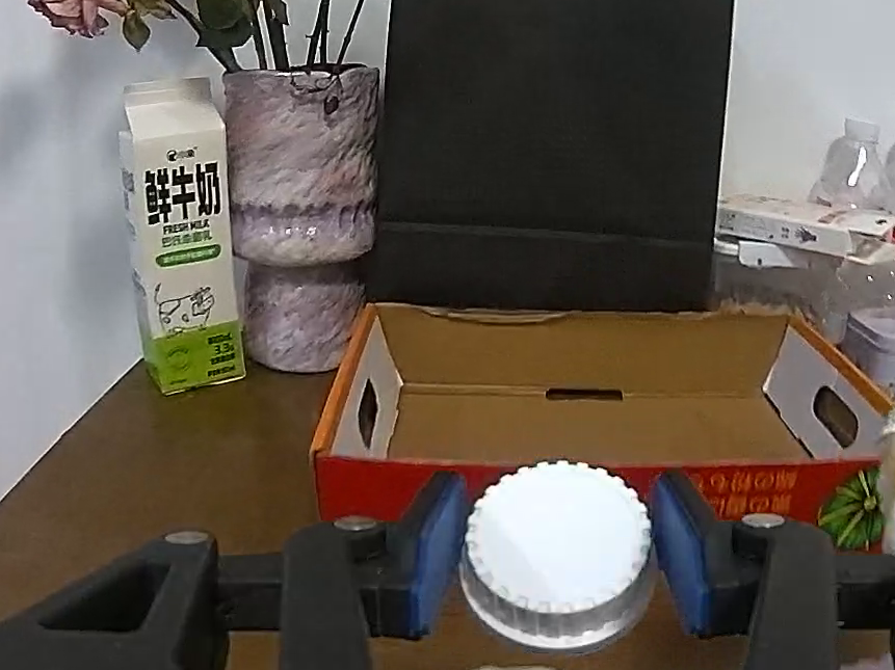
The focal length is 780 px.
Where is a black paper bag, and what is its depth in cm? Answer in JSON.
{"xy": [556, 101], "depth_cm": 54.9}
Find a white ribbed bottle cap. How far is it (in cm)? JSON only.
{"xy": [556, 574], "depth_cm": 12.5}
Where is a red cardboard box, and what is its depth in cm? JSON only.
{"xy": [753, 405], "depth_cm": 59.6}
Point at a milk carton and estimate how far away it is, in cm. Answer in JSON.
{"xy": [176, 180], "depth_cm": 50.3}
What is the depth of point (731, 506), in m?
0.376
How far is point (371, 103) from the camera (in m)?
0.568
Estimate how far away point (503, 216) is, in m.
0.571
